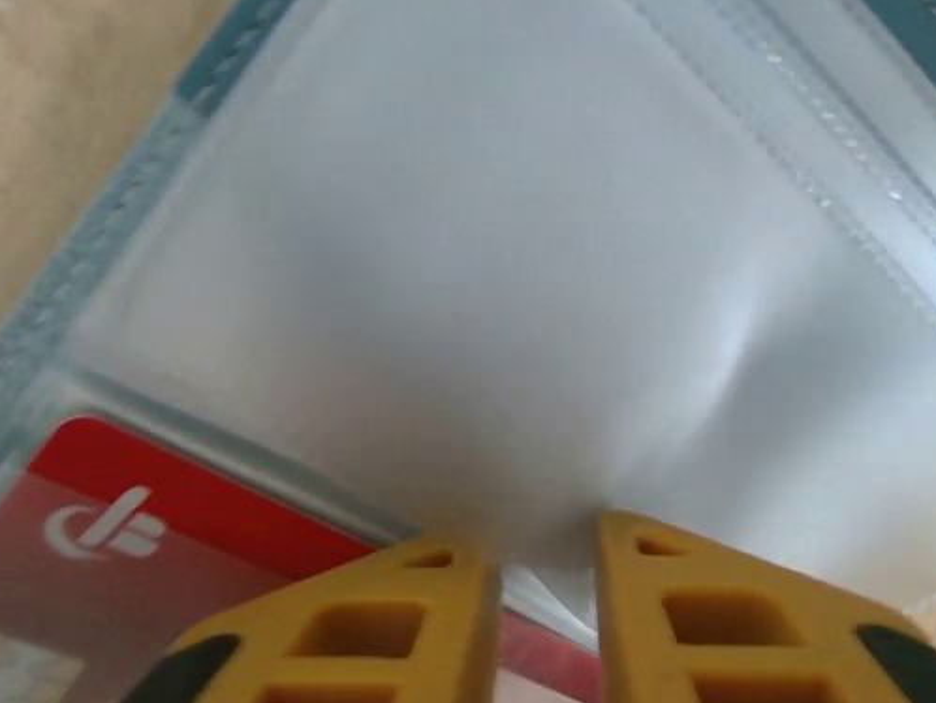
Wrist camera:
> Reading the image from right to left, which do you come to first, the credit card at 145,536 or the sleeve at 542,245?
The sleeve
> To get rid of the credit card at 145,536 with a single half-width crop, which side should I cut away, right or left?
Left
> If pixel rows were numbered from the bottom of the photo upward, which of the credit card at 145,536 or the sleeve at 542,245 would sit on a lower-numbered row?
The credit card
